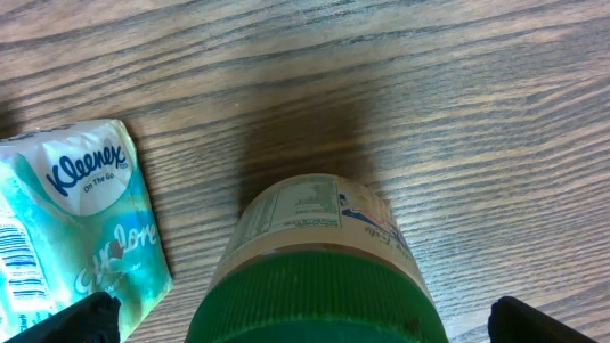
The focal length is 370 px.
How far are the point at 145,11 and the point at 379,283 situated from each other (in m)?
0.118

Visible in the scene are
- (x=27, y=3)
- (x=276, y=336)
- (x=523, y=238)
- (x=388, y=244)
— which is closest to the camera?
(x=276, y=336)

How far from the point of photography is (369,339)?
6.4cm

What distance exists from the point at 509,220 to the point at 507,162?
0.025m

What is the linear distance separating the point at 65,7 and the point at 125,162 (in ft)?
0.188

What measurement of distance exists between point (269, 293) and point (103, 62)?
4.34 inches

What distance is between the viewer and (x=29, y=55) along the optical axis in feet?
0.441

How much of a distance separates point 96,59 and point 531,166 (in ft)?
0.552

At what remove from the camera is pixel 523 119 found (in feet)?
0.447

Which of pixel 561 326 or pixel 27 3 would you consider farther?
pixel 27 3

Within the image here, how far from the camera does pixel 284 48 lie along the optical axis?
0.132 m

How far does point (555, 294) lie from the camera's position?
15.8cm

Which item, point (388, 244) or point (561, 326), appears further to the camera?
point (388, 244)

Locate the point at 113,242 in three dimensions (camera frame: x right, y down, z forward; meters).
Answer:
(-0.063, 0.023, 0.123)

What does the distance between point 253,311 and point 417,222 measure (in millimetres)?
99

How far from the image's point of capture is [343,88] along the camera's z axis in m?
0.135

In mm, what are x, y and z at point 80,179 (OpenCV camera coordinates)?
(-67, 2, 111)

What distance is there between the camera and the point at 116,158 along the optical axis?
0.412 feet

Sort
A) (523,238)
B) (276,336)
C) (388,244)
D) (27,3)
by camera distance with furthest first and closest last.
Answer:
1. (523,238)
2. (27,3)
3. (388,244)
4. (276,336)

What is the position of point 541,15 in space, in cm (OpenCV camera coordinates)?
(8.2, -5.4, 12.6)

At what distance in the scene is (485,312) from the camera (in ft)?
0.532

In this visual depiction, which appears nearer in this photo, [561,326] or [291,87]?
[561,326]

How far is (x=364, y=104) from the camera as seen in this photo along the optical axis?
0.448 ft
